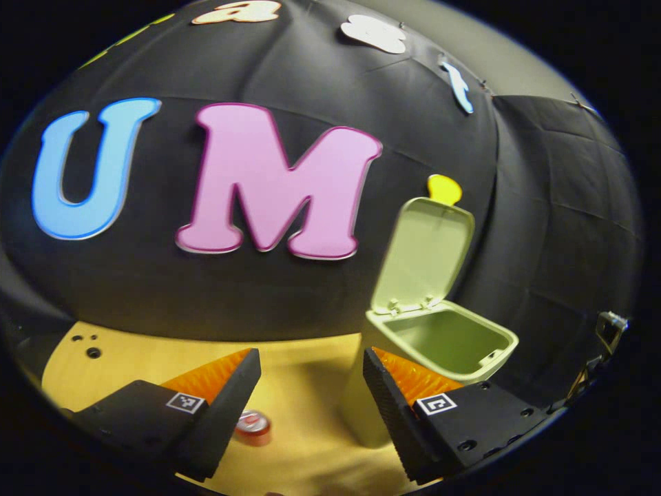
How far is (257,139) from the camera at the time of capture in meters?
0.316

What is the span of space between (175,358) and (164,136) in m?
0.546

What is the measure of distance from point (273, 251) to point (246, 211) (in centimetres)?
10.3

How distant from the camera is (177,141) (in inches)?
10.25

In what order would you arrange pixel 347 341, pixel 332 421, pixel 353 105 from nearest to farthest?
1. pixel 332 421
2. pixel 353 105
3. pixel 347 341

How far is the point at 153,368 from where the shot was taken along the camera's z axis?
0.308 m

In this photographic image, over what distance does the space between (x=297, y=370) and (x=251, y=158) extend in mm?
531

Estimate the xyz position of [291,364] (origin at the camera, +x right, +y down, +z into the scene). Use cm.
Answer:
(-9.2, 33.2, 47.9)

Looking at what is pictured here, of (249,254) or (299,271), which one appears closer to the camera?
(249,254)

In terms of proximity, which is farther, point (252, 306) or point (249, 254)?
point (252, 306)

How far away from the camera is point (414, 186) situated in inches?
19.06

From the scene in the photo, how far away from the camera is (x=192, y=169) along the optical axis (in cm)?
29.2

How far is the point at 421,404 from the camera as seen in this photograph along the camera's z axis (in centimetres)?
6.6

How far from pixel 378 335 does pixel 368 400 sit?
0.141m

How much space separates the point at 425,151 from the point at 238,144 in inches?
17.04

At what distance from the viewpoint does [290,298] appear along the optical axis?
0.467 meters

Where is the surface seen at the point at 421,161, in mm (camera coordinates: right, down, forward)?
(227, -240, 472)

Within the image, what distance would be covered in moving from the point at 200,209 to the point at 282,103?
0.262 meters

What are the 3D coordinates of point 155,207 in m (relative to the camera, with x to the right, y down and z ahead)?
(-0.297, -0.084, 0.285)

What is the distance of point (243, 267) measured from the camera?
0.397 meters

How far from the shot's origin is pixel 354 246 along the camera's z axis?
1.532 ft

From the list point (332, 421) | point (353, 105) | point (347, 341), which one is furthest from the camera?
point (347, 341)

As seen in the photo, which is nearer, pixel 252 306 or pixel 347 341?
pixel 252 306
